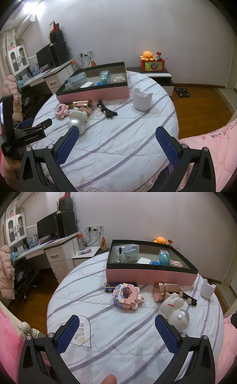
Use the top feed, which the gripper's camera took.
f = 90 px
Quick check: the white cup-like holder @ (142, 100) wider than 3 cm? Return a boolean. true
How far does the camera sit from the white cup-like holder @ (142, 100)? about 22.8 cm
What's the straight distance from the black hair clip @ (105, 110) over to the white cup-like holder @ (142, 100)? about 10.3 cm
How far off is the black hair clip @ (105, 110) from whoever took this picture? about 25.6 cm
